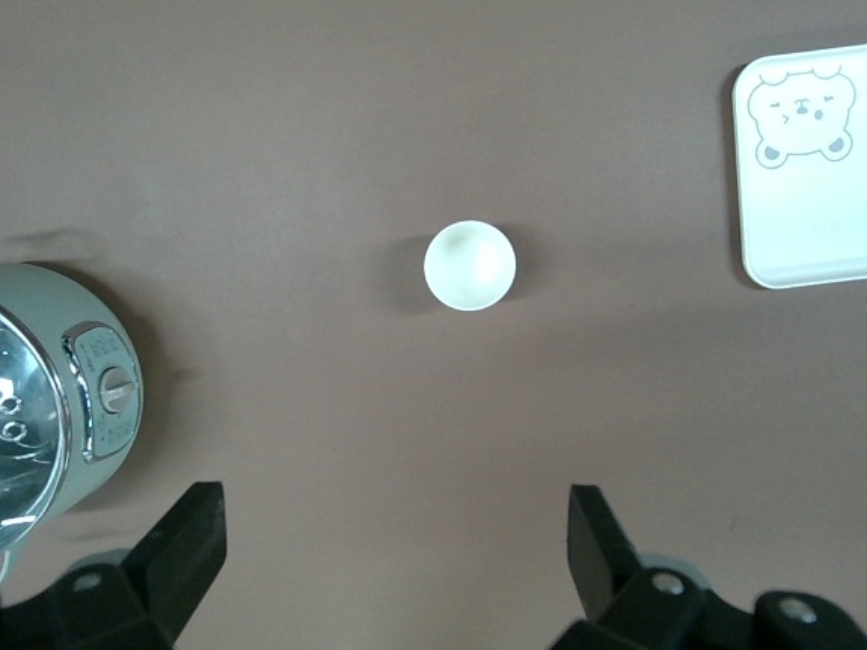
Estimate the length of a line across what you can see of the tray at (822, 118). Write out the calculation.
Real size ≈ 22.2 cm
Opposite edges: (820, 51), (831, 281)
Size in the image = √((831 − 820)² + (281 − 51)²) = 230 px
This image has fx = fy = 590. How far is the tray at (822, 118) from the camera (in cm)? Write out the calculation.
Distance from the camera = focal length × real size ÷ size in the image = 590 × 22.2 ÷ 230 = 56.9 cm
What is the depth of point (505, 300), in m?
0.585
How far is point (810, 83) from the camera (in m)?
0.555
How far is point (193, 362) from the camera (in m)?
0.597
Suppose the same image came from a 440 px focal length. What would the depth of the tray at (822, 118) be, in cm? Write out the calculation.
Distance from the camera = focal length × real size ÷ size in the image = 440 × 22.2 ÷ 230 = 42.5 cm
